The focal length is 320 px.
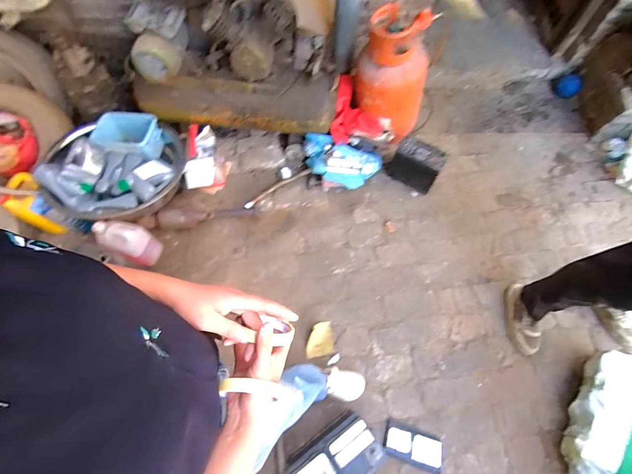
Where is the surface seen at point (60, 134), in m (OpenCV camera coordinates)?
(-1.189, -0.478, 1.503)

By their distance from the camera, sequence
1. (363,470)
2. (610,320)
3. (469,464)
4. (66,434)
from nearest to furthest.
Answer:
(66,434) < (363,470) < (469,464) < (610,320)

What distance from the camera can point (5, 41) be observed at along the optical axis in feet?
4.83

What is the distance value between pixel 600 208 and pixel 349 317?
4.374ft

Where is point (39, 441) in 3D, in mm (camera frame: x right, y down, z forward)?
(-144, 106, 168)

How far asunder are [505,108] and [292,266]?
1.52 meters

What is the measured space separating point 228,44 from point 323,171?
66.9 centimetres

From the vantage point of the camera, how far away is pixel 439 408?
122.1cm

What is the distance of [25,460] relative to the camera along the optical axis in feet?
0.52

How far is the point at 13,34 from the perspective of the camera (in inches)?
57.82

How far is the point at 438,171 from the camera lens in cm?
147.1

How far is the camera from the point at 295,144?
5.553 feet

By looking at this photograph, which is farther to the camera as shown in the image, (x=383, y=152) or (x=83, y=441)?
(x=383, y=152)

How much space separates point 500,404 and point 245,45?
1.71m

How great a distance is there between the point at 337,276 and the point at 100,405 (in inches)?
49.90

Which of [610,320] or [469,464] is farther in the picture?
[610,320]

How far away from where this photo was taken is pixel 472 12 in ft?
6.46

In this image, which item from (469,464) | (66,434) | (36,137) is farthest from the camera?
(36,137)

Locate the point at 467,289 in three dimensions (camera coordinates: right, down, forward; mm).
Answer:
(666, 229, 1416)

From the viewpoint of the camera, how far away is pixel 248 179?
1716mm

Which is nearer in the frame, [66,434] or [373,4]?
[66,434]

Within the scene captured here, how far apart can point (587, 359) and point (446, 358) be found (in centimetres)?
54.1

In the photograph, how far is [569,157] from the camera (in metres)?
1.68
